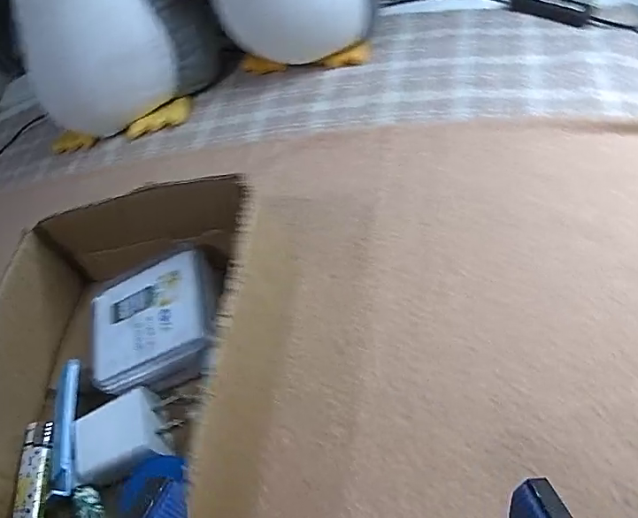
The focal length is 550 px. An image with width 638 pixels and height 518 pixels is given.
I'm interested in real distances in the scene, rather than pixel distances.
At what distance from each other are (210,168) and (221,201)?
116 mm

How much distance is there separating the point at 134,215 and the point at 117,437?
121 mm

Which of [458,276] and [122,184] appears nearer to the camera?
[458,276]

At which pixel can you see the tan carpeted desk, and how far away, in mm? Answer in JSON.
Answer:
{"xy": [609, 346], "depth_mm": 216}

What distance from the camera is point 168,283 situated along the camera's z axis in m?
0.278

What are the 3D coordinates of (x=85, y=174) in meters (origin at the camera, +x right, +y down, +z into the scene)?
(-0.201, -0.078, 0.440)

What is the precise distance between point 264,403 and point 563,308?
0.145m

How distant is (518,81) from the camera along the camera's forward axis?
335 mm

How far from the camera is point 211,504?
0.183 metres

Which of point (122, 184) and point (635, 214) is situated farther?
point (122, 184)

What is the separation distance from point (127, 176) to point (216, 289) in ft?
0.582

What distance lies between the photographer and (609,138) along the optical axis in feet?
0.924

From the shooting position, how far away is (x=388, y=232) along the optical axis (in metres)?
0.292

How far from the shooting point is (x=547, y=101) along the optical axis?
0.316 m

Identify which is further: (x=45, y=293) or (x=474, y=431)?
(x=45, y=293)

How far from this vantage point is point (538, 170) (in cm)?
28.4

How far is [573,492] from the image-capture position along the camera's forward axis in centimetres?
18.6

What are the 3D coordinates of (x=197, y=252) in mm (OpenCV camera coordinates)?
(-65, -4, 288)
